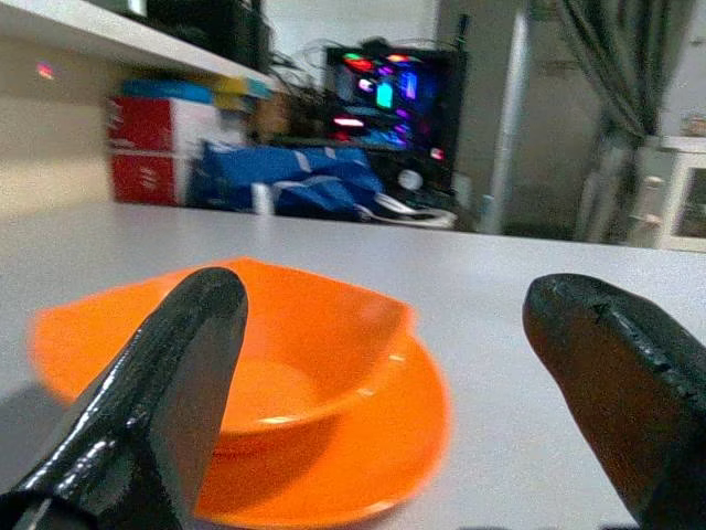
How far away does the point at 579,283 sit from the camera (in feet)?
0.293

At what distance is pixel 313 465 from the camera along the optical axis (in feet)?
0.690

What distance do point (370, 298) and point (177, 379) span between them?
221mm

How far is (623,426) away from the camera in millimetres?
73

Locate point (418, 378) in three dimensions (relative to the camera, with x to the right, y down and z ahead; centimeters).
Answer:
(4.0, 7.1, 27.0)

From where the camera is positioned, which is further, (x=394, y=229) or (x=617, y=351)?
(x=394, y=229)

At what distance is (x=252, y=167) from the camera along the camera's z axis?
83.6 cm

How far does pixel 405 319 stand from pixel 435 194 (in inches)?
30.26

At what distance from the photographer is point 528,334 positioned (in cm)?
10.6

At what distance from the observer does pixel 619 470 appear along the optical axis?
0.076 m

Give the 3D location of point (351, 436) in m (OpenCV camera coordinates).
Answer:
(0.000, 0.091, 0.231)

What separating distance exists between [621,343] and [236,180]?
816 millimetres

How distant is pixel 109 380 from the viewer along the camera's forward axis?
0.061m

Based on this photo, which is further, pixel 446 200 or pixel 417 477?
pixel 446 200

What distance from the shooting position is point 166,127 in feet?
2.857

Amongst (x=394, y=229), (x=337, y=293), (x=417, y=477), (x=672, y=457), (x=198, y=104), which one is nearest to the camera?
(x=672, y=457)

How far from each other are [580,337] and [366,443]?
6.56 inches

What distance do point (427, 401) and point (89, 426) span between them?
215mm

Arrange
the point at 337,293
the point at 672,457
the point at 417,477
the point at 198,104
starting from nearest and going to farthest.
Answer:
the point at 672,457 < the point at 417,477 < the point at 337,293 < the point at 198,104

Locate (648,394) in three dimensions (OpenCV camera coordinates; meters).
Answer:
(0.045, 0.020, 0.067)

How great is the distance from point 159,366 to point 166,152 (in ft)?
3.010

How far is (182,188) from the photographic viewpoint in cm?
90.8

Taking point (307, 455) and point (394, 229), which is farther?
point (394, 229)
